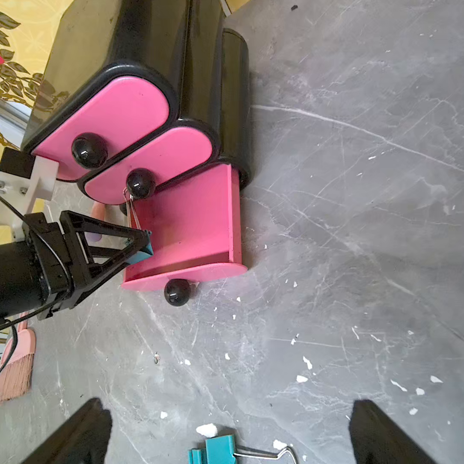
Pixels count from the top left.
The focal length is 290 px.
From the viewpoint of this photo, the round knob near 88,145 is 26 cm away.
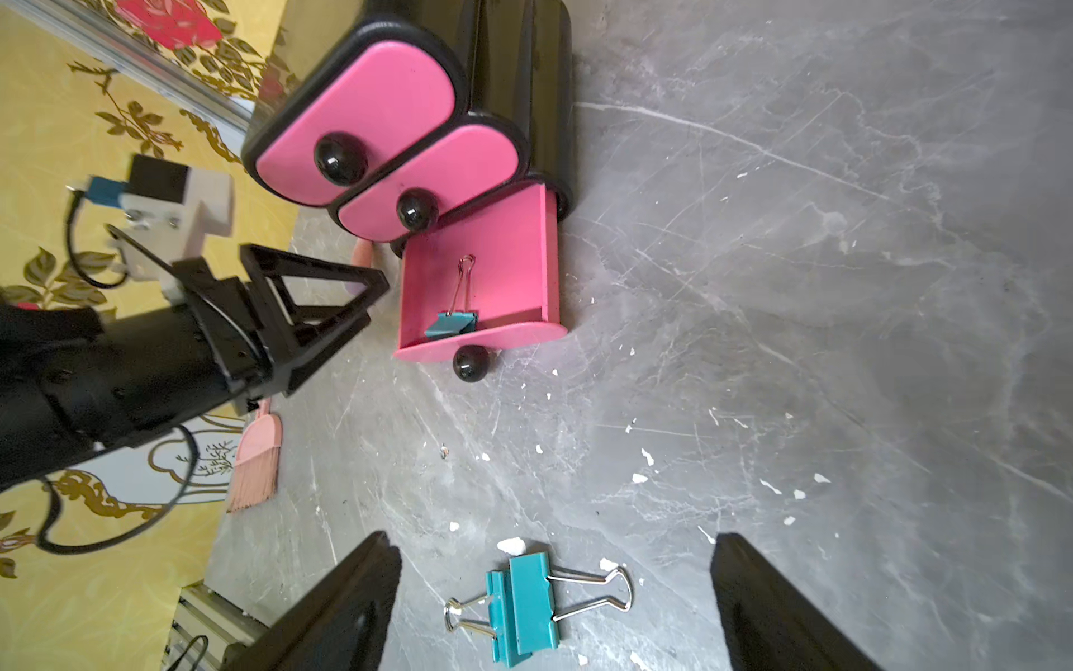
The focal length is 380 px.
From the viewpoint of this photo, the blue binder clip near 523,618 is 24 cm away.
